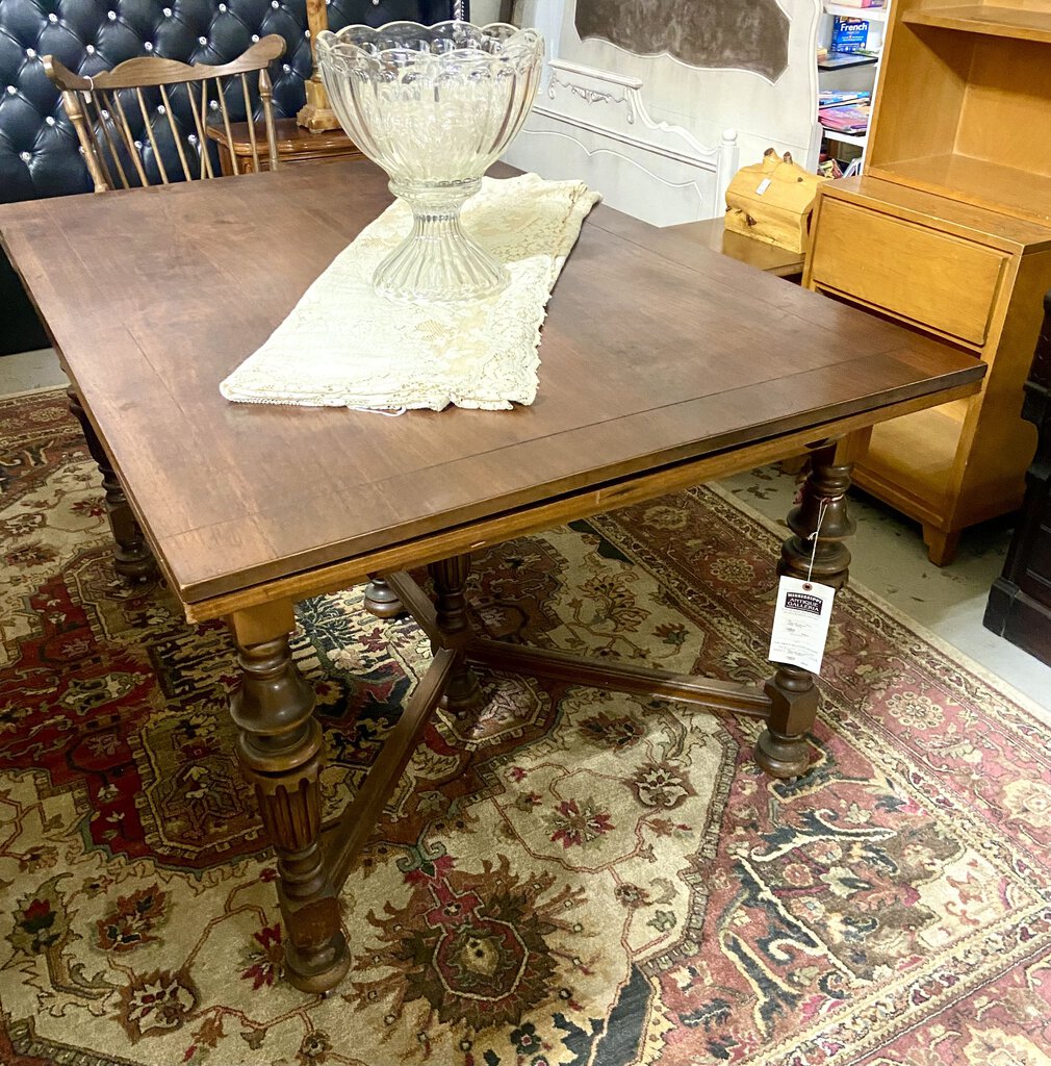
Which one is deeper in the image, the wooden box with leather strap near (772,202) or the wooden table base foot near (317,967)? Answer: the wooden box with leather strap
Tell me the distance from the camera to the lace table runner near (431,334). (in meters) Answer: 1.86m
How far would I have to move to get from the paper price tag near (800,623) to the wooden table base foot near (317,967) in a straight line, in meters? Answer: 0.74m
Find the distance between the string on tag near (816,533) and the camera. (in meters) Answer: 2.01m
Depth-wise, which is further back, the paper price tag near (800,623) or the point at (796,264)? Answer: the point at (796,264)
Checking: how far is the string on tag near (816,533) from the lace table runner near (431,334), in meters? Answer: 0.56m
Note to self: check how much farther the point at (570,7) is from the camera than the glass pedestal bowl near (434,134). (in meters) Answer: 1.74m
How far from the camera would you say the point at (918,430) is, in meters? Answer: 2.87m
